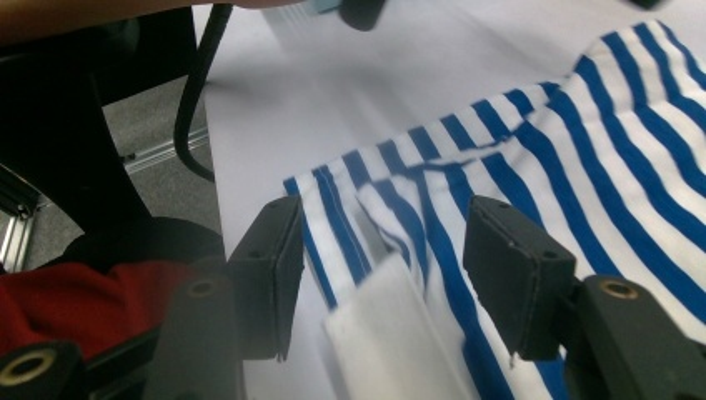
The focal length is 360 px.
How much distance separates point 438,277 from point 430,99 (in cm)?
11.2

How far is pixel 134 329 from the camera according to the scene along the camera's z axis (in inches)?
8.86

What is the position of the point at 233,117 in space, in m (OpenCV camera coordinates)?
(-0.076, -0.052, 0.232)

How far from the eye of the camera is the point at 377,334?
13.7 cm

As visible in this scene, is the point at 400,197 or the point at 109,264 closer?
the point at 400,197

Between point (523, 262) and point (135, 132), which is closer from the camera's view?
point (523, 262)

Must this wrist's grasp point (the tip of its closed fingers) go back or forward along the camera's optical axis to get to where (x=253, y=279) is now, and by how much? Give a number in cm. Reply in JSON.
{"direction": "back", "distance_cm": 4.1}

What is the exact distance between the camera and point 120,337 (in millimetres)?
229

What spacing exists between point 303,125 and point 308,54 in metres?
0.074

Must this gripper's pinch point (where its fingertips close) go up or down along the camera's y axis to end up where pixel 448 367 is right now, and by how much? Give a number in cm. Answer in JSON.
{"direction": "down", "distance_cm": 5.1}

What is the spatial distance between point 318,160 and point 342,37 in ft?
0.390

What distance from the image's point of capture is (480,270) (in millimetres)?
89

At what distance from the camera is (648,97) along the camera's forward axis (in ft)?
0.536

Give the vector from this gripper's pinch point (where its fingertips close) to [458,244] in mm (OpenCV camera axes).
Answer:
(36, 12, 38)

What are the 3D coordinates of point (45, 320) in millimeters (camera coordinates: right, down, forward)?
(-206, 82, 242)

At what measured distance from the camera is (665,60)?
0.549 ft

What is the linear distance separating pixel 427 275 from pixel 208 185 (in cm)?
114.1

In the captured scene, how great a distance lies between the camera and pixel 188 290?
0.067 m

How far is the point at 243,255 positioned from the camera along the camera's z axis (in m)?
0.073

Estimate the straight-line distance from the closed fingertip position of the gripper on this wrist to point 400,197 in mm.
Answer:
59

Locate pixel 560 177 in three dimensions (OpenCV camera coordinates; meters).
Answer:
(0.090, -0.009, 0.156)

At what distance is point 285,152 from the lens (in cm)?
20.5

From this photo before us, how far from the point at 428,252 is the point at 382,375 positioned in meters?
0.051

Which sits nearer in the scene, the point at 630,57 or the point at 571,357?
the point at 571,357

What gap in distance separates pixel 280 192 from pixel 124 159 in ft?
4.538

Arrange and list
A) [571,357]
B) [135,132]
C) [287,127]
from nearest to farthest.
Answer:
[571,357] < [287,127] < [135,132]

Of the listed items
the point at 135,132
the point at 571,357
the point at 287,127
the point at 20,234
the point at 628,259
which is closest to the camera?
the point at 571,357
